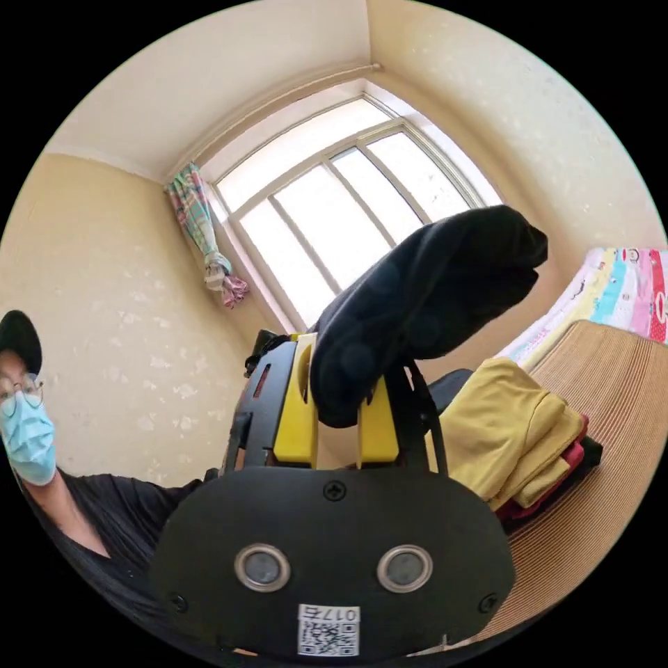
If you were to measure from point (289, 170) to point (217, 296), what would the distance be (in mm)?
1222

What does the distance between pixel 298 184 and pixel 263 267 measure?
0.77 meters

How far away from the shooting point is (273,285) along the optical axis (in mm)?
1435

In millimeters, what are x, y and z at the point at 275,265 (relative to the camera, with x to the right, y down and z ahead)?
(-463, -618, 1437)

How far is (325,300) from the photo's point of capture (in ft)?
4.67

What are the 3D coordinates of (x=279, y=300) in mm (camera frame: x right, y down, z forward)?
(-418, -334, 1449)

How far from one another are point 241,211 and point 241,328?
102.8cm

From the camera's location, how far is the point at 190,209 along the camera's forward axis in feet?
3.47

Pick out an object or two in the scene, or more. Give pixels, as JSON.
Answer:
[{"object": "yellow garment", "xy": [508, 424]}, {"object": "window", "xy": [334, 209]}, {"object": "black pants", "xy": [424, 284]}, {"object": "patchwork quilt", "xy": [625, 277]}]

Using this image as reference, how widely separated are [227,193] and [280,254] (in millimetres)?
915

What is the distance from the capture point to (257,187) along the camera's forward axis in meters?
1.31

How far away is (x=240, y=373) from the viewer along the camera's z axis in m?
1.30

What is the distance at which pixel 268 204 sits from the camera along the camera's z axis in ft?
4.40

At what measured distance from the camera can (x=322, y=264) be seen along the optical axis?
4.548 feet

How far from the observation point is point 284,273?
1.44m
